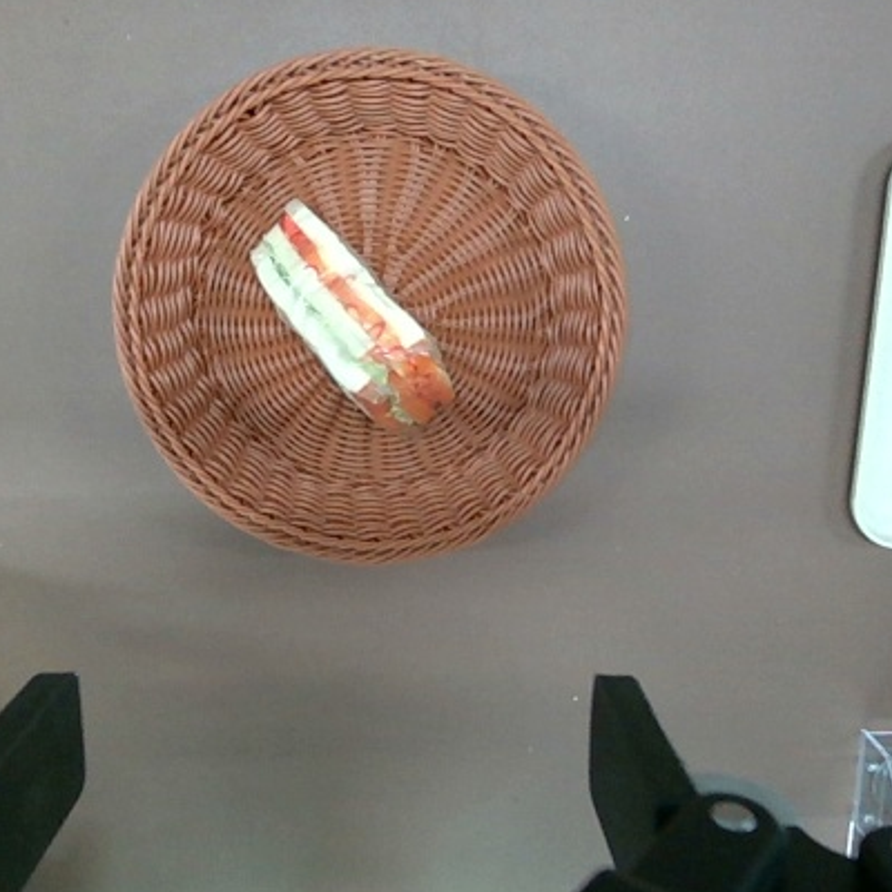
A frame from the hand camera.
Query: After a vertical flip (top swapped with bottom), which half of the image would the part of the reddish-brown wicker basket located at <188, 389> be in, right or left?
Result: Left
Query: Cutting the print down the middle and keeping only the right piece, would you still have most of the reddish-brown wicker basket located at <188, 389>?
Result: No
